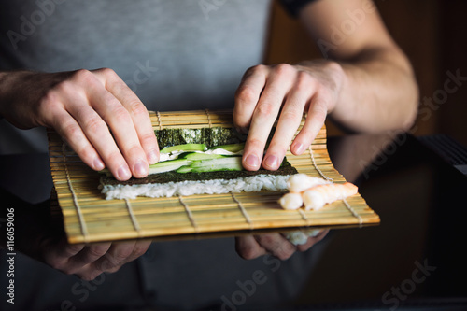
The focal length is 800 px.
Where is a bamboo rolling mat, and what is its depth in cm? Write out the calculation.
Pixel: (191, 208)
Opposite edges: (59, 197), (378, 217)
Size in pixels = sqrt((378 - 59)^2 + (217 - 197)^2) = 320 px
Real size: about 28.7 cm
Distance from the camera = focal length * real size / size in pixels = 800 * 28.7 / 320 = 71.8 cm
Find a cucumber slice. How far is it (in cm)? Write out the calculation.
Pixel: (218, 164)
Opposite edges: (190, 166), (241, 162)
Size in pixels = sqrt((241 - 190)^2 + (166 - 162)^2) = 51 px
Real size: about 5.2 cm
Distance from the camera = focal length * real size / size in pixels = 800 * 5.2 / 51 = 81.6 cm
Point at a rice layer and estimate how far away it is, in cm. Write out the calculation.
Pixel: (196, 187)
Opposite edges: (103, 192), (286, 181)
Size in pixels = sqrt((286 - 103)^2 + (192 - 181)^2) = 183 px
Real size: about 17.3 cm
Distance from the camera = focal length * real size / size in pixels = 800 * 17.3 / 183 = 75.6 cm
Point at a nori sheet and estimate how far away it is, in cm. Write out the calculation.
Pixel: (198, 176)
Opposite edges: (101, 182), (295, 169)
Size in pixels = sqrt((295 - 101)^2 + (182 - 169)^2) = 194 px
Real size: about 19.1 cm
Distance from the camera = focal length * real size / size in pixels = 800 * 19.1 / 194 = 78.8 cm
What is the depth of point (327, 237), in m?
0.697
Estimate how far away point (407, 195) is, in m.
0.809
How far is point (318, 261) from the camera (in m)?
0.667
